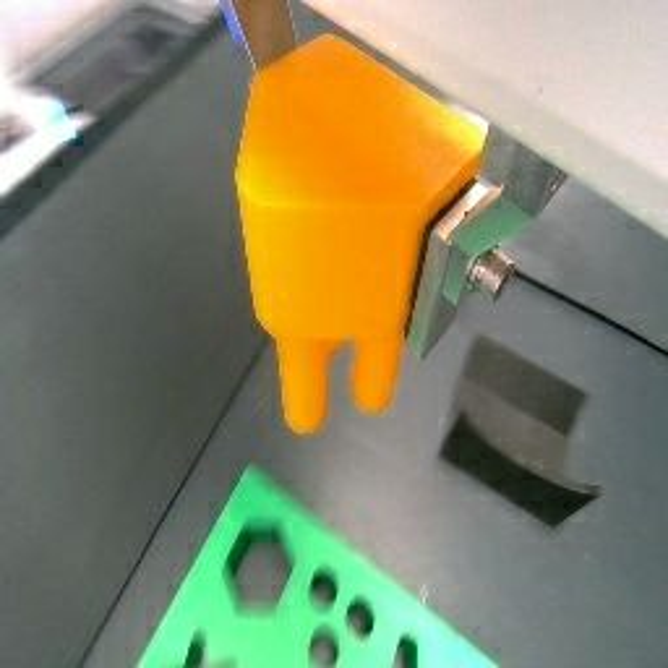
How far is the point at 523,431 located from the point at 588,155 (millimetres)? 408mm
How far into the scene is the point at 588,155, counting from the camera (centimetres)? 6.4cm
